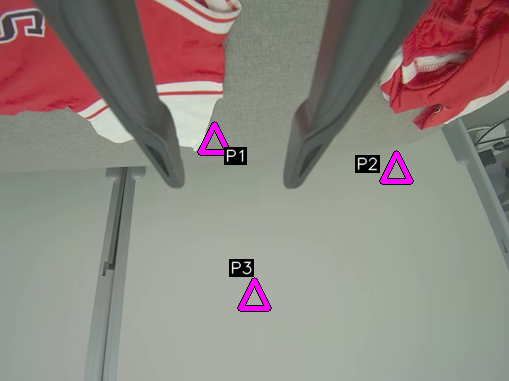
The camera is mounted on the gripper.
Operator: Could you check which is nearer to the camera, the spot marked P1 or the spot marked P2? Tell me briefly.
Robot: Looks like the spot marked P1.
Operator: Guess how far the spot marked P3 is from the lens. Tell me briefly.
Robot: About 61.9 cm from the camera.
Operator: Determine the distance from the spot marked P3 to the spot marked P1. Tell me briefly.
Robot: About 40.7 cm, straight-line.
